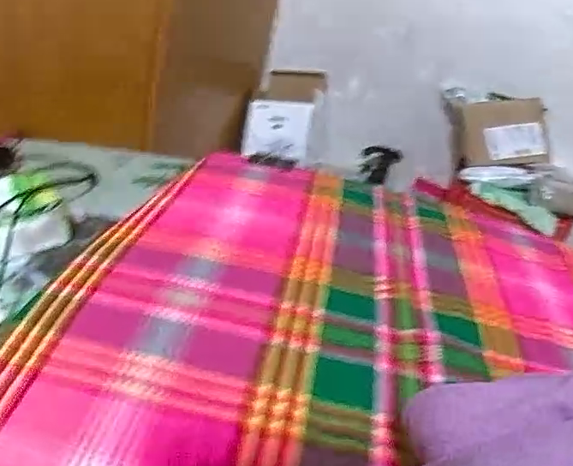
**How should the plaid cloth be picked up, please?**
Pinch an edge and lift gently.

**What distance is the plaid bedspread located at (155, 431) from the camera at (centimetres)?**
about 22.8 cm

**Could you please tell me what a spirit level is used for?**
A spirit level is used to check whether a surface is perfectly horizontal or vertical.

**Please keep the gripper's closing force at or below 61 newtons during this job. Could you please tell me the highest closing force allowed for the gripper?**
The highest closing force allowed is 61 newtons.

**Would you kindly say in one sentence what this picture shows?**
It shows a slightly blurry view of a colourful checked cloth spread over a surface, with boxes and loose items around its far edge.

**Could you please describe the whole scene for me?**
A brightly coloured plaid cloth in pink, green, orange and purple is spread across most of the view. Behind it are a brown wooden-looking panel, a pale wall, an open white box and a brown cardboard box with a white label. Some cables and assorted items lie to the left, and something purple shows at the lower right.

